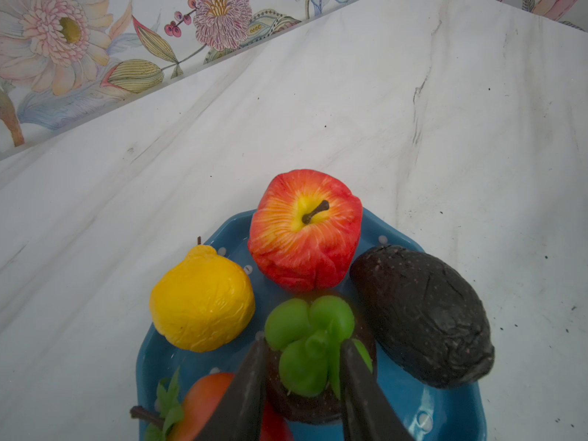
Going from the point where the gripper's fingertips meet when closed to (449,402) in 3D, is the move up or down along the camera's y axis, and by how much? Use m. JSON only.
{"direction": "down", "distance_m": 0.048}

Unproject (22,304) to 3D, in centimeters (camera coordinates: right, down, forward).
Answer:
(-20.3, 5.9, 19.5)

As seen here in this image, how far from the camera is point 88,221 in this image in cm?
22.8

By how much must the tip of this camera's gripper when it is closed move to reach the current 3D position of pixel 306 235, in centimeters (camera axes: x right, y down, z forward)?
(0.3, -4.2, 2.9)

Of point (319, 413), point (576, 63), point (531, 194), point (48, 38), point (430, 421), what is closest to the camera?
point (319, 413)

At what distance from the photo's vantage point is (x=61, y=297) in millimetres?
196

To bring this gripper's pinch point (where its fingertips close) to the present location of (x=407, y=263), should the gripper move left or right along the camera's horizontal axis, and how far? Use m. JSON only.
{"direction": "right", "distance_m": 0.059}

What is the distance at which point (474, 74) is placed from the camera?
0.995 ft

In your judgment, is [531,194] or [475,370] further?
[531,194]

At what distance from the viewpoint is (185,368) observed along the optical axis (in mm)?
157

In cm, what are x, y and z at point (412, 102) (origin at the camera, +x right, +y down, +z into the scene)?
(14.1, -13.0, 28.3)

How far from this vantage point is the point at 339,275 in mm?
139

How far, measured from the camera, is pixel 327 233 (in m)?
0.126

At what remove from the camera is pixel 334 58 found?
1.094 ft

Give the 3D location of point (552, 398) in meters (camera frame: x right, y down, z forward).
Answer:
(0.159, 0.102, 0.148)

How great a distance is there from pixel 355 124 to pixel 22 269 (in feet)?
1.067

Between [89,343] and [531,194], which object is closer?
[89,343]

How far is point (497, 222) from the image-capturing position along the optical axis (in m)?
0.205

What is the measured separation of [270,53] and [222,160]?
0.631 ft

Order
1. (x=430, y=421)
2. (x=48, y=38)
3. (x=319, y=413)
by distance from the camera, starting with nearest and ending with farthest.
(x=319, y=413), (x=430, y=421), (x=48, y=38)

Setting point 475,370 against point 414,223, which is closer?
point 475,370

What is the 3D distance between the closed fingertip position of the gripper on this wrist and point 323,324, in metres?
0.014

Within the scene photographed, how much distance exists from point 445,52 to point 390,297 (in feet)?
1.205

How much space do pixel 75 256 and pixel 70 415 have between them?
4.23 inches

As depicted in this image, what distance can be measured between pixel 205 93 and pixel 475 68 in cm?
34.9

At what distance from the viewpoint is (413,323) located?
0.379 feet

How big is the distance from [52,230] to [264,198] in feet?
0.700
